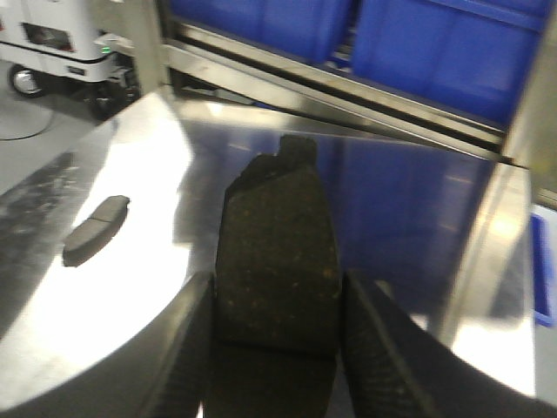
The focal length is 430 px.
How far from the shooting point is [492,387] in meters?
0.07

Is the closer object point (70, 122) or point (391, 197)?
point (391, 197)

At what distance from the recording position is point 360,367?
101 millimetres

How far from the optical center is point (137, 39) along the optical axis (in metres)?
0.78

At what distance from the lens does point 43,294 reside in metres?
0.42

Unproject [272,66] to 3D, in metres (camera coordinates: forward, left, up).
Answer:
(0.745, 0.010, 0.225)

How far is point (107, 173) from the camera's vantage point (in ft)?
1.90

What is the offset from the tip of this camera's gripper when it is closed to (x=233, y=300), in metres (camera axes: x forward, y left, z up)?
(-0.004, 0.012, 0.002)

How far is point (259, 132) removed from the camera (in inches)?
26.38

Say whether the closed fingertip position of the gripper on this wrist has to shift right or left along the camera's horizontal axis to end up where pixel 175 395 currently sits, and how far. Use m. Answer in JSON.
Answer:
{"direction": "left", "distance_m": 0.017}

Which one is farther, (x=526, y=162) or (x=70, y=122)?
(x=70, y=122)

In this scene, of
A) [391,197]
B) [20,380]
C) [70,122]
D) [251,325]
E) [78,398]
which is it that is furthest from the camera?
[70,122]

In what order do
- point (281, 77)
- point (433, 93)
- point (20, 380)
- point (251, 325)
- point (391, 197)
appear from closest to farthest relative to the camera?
point (251, 325) < point (20, 380) < point (391, 197) < point (433, 93) < point (281, 77)

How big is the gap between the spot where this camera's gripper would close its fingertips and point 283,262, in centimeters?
1.2

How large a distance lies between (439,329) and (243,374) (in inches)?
13.36

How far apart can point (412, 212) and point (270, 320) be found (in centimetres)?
44.8

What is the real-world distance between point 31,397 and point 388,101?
1.967ft

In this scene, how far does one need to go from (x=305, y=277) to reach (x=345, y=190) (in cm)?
45.1

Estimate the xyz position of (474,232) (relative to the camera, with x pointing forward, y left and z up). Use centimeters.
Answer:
(50.6, -22.9, -4.3)

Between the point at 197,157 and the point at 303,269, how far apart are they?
51.5cm

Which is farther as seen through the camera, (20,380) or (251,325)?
(20,380)

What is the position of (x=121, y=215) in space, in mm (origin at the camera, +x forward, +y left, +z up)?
(516, 188, -23)

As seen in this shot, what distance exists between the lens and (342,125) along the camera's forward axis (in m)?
0.71

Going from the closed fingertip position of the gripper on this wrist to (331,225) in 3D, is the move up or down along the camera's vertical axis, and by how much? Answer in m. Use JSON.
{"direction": "up", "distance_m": 0.022}

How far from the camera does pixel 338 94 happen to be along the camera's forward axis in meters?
0.73

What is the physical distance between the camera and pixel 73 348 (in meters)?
0.38

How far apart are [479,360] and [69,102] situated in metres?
2.50
